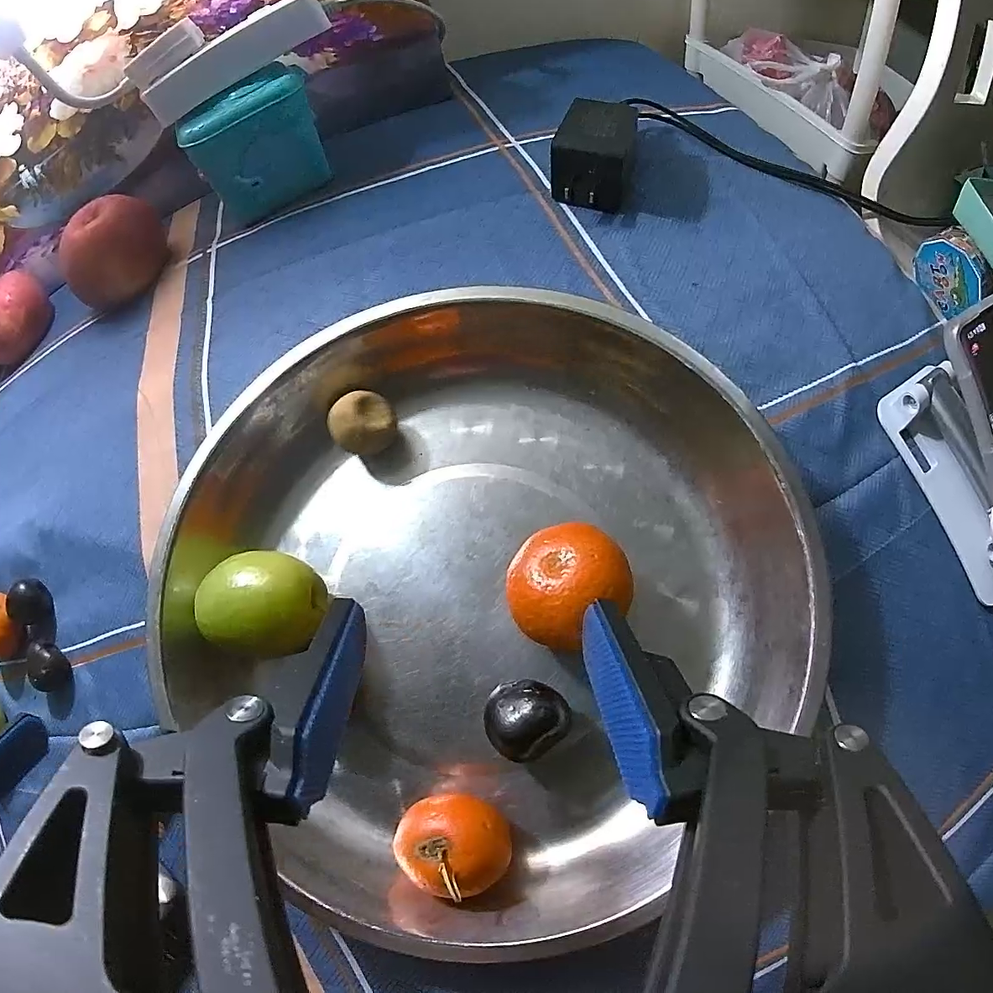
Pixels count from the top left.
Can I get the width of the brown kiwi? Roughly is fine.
26 mm.
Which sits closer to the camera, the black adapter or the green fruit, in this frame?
The green fruit.
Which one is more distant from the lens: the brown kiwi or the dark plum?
The brown kiwi.
